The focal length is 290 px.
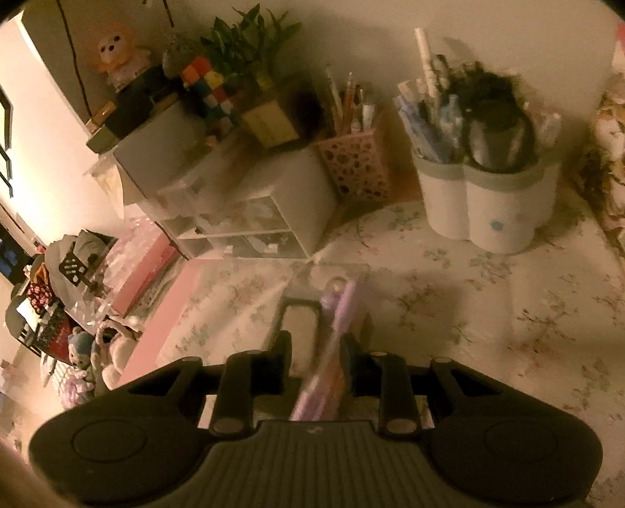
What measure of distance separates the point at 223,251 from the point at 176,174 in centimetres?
12.9

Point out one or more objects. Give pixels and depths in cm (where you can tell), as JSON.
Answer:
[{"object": "box", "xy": [336, 269]}, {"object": "pen", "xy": [344, 305], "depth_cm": 20.8}]

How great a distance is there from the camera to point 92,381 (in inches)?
22.09

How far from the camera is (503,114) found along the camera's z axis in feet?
0.565

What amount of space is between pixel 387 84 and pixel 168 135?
0.260 m

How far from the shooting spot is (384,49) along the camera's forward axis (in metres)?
0.260

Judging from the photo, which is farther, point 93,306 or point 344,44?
point 93,306

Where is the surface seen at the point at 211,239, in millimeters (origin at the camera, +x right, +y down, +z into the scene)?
(-134, -21, 378)

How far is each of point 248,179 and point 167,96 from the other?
15.6cm

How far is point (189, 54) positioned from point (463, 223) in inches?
14.55

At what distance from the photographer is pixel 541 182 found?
6.95 inches

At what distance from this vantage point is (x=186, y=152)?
0.992 feet

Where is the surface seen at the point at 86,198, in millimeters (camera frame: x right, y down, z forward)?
(-752, -196, 757)

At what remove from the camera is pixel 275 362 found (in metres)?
0.094

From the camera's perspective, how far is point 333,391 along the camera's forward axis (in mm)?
180

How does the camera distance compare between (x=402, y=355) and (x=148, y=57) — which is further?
(x=148, y=57)

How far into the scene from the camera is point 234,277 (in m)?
0.363
